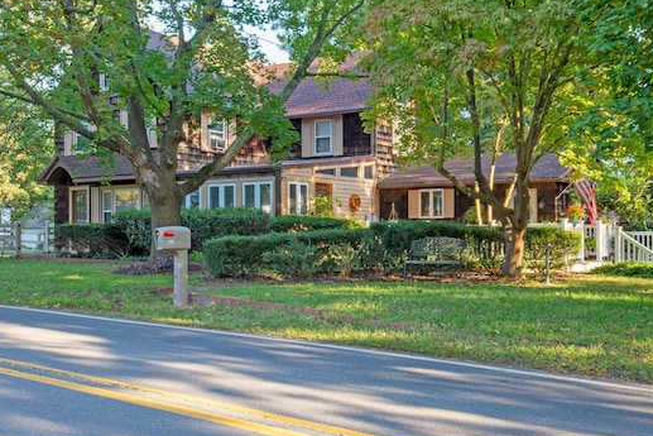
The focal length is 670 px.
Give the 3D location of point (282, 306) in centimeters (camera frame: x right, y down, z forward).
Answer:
(-75, 152, 1159)

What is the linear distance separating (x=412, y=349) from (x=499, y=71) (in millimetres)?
8694

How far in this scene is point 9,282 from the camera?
15634 mm

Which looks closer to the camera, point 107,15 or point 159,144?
point 107,15

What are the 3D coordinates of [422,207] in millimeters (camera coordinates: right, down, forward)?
(4415, -465, 30766)

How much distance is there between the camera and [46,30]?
13480 millimetres

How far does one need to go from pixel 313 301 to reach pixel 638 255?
46.3ft

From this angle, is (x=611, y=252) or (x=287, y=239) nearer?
(x=287, y=239)

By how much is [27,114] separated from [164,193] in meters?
11.4

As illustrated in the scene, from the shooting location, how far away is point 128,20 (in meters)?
16.1

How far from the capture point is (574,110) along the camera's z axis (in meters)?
16.2

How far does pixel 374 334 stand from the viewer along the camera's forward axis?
9256mm

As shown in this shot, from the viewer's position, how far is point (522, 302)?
38.3ft

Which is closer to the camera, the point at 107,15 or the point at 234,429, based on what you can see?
the point at 234,429

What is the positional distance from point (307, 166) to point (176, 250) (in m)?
15.2

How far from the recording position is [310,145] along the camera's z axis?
104ft

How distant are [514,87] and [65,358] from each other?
10.8 m

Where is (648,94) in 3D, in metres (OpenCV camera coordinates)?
(4.47, -1.72, 9.17)

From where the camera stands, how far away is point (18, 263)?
21432 mm

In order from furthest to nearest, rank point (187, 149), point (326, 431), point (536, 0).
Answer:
point (187, 149)
point (536, 0)
point (326, 431)

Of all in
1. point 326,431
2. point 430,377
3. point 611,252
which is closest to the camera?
point 326,431

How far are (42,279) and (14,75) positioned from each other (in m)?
4.62

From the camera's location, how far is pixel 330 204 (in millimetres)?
25997
